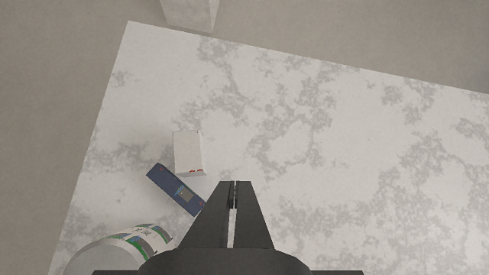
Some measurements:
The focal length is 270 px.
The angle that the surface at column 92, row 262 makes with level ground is 0°.
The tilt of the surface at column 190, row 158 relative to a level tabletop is 0°.
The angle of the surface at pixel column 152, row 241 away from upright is 0°.
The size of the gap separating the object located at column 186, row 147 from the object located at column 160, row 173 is 0.2 in.
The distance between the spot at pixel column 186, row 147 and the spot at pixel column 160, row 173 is 2.2 in.
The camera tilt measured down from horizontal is 77°.
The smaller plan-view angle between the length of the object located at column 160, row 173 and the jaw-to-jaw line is 40°.
